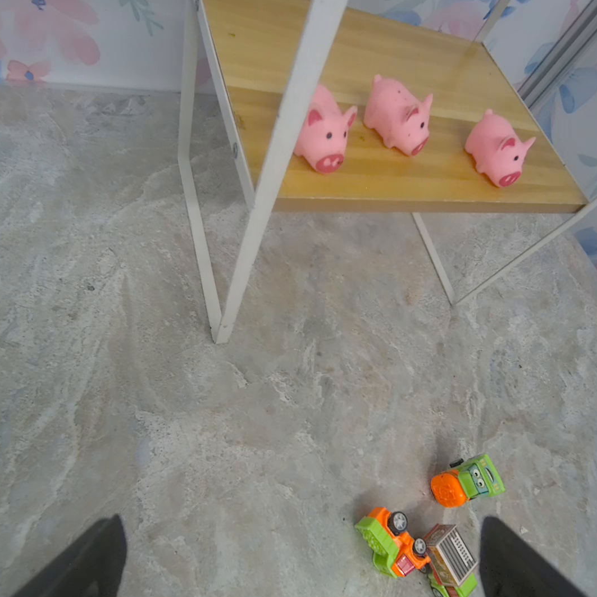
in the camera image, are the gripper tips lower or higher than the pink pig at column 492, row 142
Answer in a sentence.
The gripper tips are lower in the camera image.

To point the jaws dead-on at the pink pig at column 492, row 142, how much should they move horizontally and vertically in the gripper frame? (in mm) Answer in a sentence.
You'd move 137mm to the right and 73mm up.

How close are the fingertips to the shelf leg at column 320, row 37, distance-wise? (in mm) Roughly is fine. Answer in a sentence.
The gap is 146mm.

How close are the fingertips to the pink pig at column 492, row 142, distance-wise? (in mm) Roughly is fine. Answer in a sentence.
The gap is 271mm.

